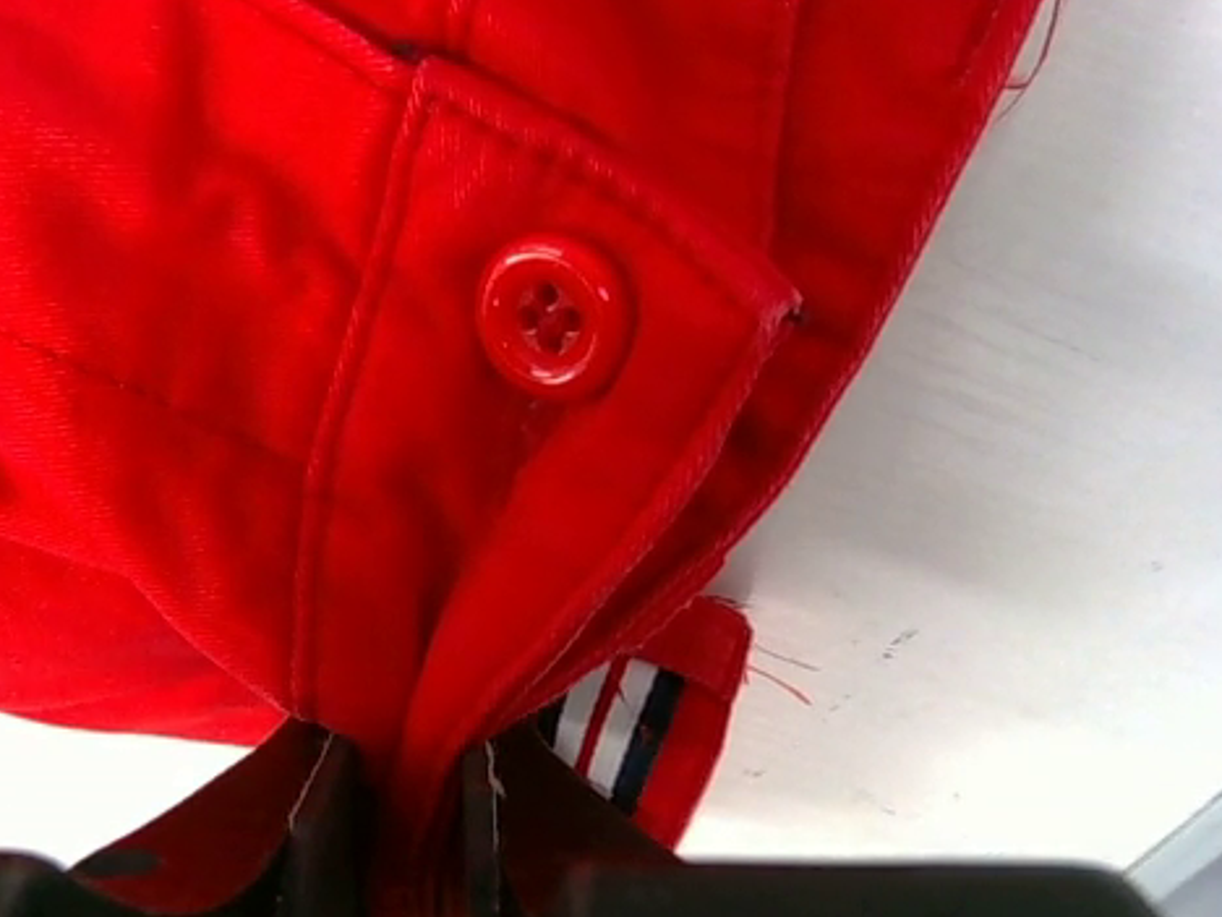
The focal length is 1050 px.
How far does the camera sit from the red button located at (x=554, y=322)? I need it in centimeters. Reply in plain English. Somewhere near 11.4cm.
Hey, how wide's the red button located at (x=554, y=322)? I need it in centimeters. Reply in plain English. My estimate is 1.7cm.
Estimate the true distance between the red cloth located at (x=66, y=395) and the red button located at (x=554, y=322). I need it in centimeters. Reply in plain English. 6.6cm or so.
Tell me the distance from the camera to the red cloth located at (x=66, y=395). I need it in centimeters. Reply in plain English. It's roughly 13.7cm from the lens.
